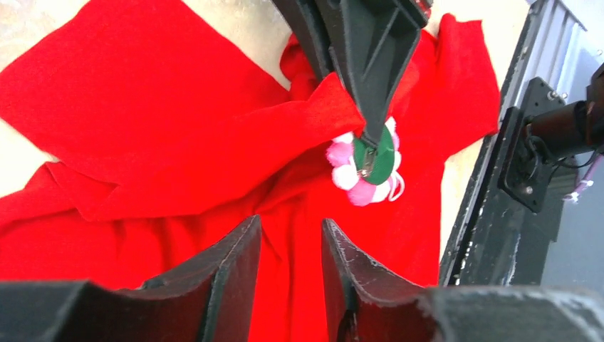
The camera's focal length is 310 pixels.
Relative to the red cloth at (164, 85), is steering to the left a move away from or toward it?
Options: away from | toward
toward
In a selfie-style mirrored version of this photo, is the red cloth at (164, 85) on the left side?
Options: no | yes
no
